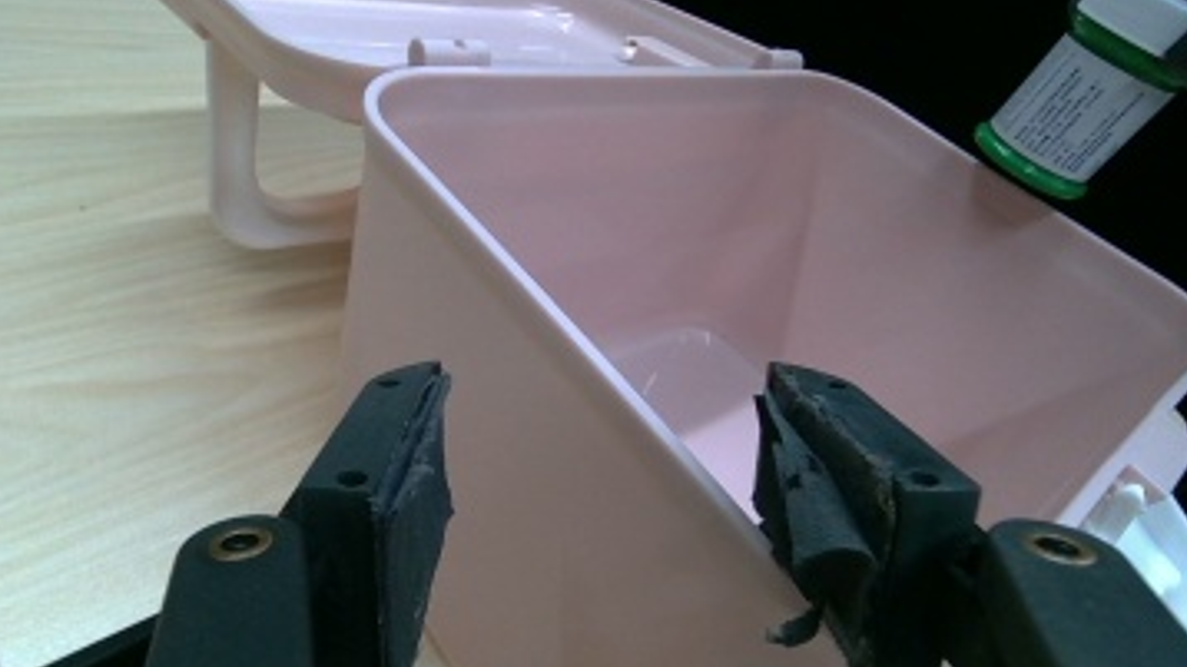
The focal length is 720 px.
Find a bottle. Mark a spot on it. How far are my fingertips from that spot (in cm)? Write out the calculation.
Where the fingertips would meet: pixel (605, 432), depth ≈ 11.4 cm
Bottle: pixel (1102, 81), depth ≈ 20.9 cm
Forward = object depth - fingertip depth = 20.9 - 11.4 = 9.5 cm
Right of the fingertips ≈ 15.4 cm
Down from the fingertips ≈ -9.7 cm
Distance = √(forward² + right² + down²) = √(9.5² + 15.4² + (-9.7)²) = 20.5 cm
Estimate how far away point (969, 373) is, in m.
0.268
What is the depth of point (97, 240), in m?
0.277
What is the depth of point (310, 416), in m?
0.249
